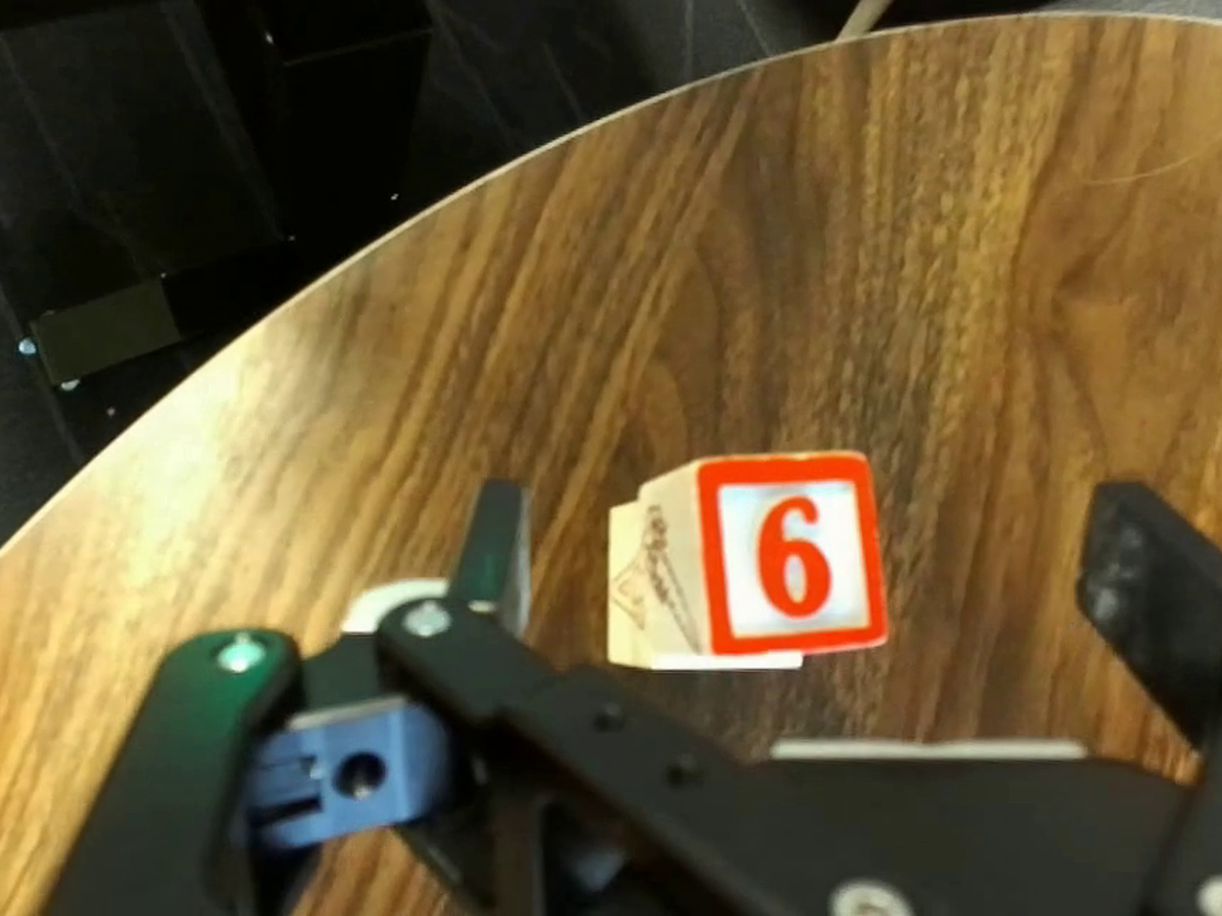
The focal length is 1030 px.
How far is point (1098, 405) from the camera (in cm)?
25.0
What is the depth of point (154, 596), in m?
0.19
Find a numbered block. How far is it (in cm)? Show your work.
Pixel: (747, 561)
Endpoints: (739, 457), (749, 667)
Span in pixels = sqrt((749 - 739)^2 + (667 - 457)^2) = 210 px
Real span ≈ 3.1 cm
Distance from the camera = focal length * real span / span in pixels = 1030 * 3.1 / 210 = 15.2 cm
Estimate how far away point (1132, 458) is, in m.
0.25
